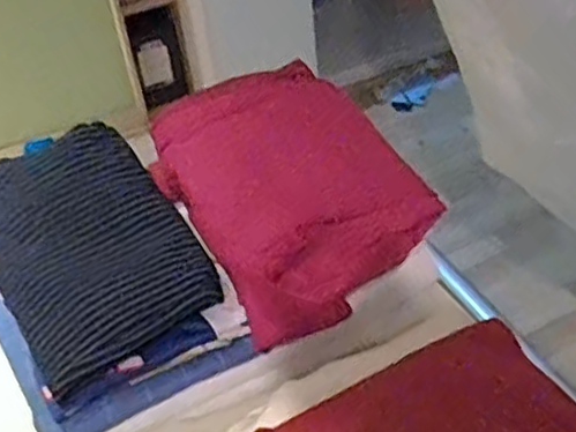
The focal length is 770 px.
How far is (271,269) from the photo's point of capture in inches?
24.26

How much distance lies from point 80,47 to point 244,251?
1.116m

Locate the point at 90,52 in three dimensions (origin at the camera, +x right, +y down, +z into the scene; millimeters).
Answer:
(-412, -341, 1613)

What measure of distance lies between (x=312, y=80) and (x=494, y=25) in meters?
0.237

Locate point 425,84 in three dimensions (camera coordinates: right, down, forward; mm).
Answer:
(316, -302, 1757)

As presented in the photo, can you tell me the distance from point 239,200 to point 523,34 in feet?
1.208

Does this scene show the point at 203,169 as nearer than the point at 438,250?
Yes

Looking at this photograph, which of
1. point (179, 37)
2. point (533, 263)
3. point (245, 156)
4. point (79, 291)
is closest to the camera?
point (79, 291)

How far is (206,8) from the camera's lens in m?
1.477

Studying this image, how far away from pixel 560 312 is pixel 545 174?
0.608m

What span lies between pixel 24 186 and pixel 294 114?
0.252 m

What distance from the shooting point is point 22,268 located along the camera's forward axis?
2.114ft

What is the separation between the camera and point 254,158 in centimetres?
70.6

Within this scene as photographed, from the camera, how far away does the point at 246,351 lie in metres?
0.664

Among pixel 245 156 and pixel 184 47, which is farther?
pixel 184 47

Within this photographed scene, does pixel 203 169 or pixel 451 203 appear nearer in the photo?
pixel 203 169

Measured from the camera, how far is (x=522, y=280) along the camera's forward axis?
57.40 inches

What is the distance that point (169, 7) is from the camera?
1591 mm

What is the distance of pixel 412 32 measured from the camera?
67.14 inches

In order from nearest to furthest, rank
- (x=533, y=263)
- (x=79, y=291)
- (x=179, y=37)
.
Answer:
(x=79, y=291) < (x=533, y=263) < (x=179, y=37)

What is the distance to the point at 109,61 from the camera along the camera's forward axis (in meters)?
1.612

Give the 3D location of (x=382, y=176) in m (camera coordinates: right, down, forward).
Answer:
(0.084, -0.035, 0.681)

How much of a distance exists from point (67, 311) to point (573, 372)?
1010 mm
